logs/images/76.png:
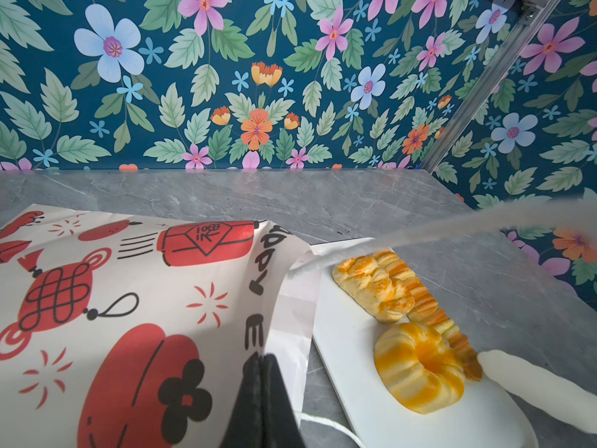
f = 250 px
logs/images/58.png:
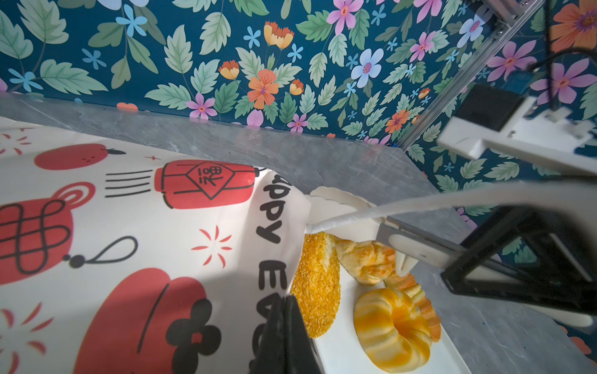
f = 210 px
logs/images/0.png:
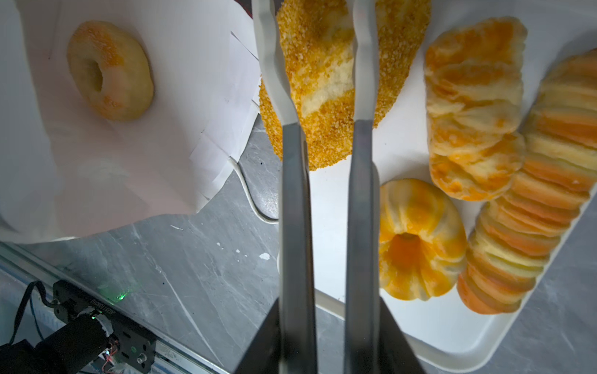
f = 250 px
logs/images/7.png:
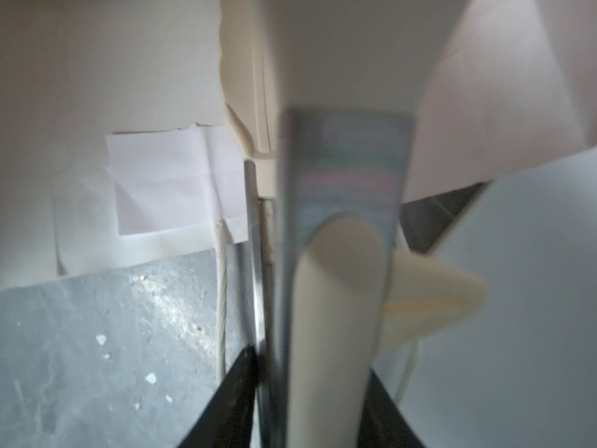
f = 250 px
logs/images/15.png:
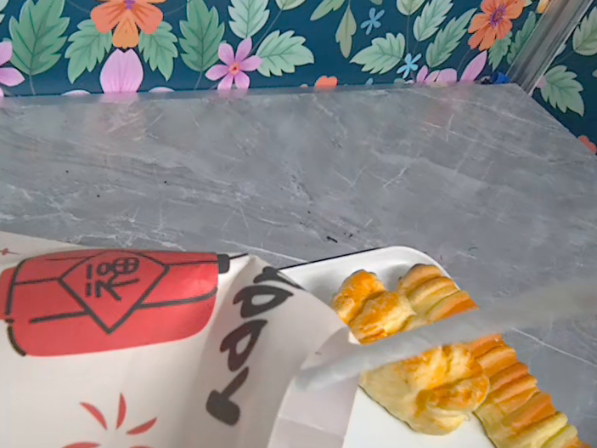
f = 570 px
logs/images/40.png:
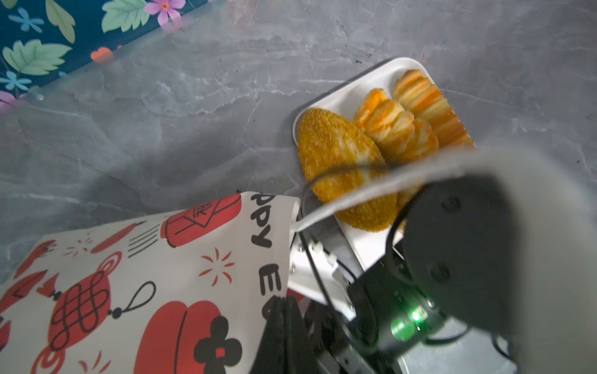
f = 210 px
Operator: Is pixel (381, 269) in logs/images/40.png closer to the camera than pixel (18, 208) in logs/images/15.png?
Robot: yep
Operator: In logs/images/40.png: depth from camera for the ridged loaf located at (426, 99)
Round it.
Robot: 0.28 m
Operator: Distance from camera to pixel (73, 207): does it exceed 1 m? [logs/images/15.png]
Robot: nope
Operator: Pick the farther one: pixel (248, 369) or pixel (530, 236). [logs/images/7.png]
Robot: pixel (530, 236)
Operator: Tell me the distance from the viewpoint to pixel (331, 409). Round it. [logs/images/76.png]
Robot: 0.28 m
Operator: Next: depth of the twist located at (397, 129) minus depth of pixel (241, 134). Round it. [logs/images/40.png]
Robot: -0.05 m
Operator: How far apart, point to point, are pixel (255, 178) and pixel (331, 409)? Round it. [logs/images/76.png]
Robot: 0.40 m
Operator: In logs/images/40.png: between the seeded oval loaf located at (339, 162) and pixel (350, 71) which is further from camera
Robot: pixel (350, 71)
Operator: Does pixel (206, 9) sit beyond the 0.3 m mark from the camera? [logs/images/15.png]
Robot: yep
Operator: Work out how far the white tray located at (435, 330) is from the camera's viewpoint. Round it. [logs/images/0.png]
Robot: 0.24 m
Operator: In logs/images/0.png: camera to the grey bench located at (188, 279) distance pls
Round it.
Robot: 0.36 m
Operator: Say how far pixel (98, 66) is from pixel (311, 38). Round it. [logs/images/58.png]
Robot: 0.38 m
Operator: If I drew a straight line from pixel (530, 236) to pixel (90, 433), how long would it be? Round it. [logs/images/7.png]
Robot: 0.21 m
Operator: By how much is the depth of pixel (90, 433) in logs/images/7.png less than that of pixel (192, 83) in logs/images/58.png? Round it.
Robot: 0.30 m
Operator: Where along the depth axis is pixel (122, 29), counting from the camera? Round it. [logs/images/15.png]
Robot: 0.52 m
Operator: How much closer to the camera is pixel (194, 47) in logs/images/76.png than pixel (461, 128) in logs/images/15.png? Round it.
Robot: 0.31 m
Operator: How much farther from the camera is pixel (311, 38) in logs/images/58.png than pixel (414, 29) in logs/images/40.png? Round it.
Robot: 0.09 m
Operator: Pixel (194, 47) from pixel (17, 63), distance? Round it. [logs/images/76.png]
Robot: 0.24 m
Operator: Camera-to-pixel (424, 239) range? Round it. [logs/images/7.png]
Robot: 0.12 m
